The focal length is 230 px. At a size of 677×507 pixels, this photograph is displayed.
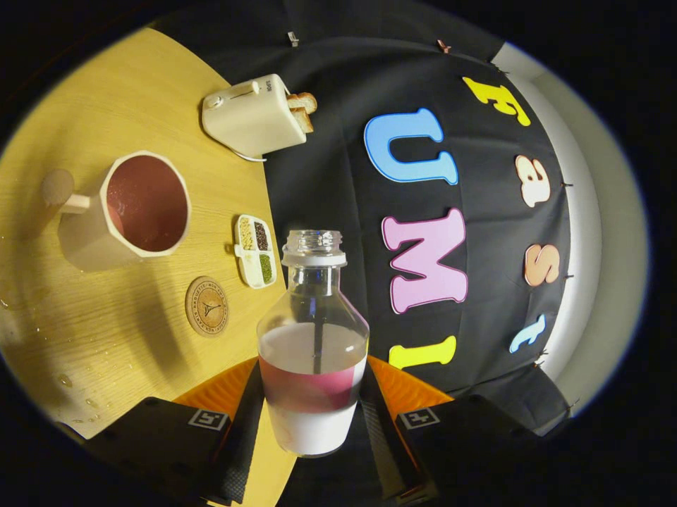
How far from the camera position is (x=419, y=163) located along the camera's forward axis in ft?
2.143

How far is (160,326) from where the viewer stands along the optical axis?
18.9cm

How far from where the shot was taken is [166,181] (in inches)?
5.39

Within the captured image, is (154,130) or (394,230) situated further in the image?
(394,230)

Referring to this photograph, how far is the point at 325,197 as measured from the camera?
2.215ft

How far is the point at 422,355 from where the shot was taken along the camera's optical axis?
0.753 m

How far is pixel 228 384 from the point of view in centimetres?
9.1

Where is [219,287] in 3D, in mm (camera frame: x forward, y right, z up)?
(311, -178, -58)

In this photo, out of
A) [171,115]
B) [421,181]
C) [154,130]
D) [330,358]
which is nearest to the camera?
[330,358]

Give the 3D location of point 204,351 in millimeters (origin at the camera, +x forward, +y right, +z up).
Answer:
(240, -172, -148)

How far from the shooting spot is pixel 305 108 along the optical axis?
1.246 feet

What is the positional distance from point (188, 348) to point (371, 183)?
65.1 centimetres

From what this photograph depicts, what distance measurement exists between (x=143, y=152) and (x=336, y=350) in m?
0.188

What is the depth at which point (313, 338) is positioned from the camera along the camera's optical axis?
97mm

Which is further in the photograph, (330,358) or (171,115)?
(171,115)

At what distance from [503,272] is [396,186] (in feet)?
1.771

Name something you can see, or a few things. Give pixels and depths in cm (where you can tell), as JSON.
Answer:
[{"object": "table", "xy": [92, 338]}, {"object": "bottle", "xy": [313, 338], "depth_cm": 9.7}, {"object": "cup", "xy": [130, 211]}, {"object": "coaster", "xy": [208, 305], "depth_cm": 27.3}, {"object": "small seed tray", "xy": [255, 251], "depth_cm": 43.8}, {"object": "toaster", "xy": [254, 114], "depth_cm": 30.1}]

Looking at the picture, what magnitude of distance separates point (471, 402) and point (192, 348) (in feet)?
0.961
